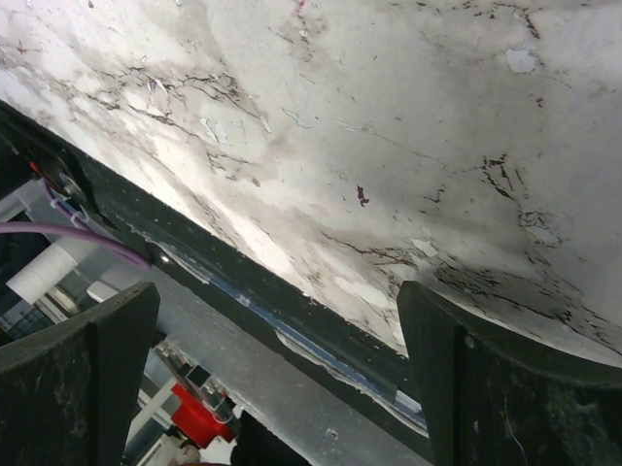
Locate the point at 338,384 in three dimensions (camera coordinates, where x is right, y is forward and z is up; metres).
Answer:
(0.019, 0.289, -0.104)

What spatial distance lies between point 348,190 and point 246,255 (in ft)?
0.37

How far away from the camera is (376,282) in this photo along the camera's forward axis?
17.2 centimetres

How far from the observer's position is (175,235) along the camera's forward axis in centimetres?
29.8

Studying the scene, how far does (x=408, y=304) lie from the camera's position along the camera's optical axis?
14.0 cm

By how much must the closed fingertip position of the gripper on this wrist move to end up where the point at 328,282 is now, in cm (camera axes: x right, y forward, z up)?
(2.1, 4.9, -0.4)

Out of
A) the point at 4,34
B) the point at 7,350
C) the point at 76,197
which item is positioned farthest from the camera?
the point at 76,197

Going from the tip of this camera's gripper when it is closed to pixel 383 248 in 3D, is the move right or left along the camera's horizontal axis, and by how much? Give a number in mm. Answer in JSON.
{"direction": "right", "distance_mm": 39}

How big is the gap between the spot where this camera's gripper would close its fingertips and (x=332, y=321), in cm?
8.9

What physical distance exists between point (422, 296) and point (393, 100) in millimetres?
57

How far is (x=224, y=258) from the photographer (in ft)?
0.88

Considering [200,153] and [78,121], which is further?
[78,121]

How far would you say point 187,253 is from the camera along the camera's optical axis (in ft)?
1.01

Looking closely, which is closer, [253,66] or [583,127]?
[583,127]

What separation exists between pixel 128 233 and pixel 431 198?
0.30 metres

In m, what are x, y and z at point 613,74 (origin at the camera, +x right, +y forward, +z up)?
(0.053, 0.075, 0.028)

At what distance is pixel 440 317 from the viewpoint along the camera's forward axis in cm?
11.0

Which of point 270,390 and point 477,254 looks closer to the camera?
point 477,254

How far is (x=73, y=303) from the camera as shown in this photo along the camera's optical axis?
2155 mm

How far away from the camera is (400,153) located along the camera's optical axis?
0.12 metres

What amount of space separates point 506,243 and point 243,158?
0.10m

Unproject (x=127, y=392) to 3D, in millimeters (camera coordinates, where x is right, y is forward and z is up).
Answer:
(-52, 117, -46)

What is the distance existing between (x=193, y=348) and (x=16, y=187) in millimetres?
336

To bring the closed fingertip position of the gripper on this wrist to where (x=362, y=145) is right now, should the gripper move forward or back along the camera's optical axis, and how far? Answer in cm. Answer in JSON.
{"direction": "back", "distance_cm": 2.5}

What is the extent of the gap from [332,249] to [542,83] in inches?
4.14

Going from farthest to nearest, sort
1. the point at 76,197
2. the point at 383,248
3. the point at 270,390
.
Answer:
the point at 270,390 → the point at 76,197 → the point at 383,248

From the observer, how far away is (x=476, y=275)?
0.435ft
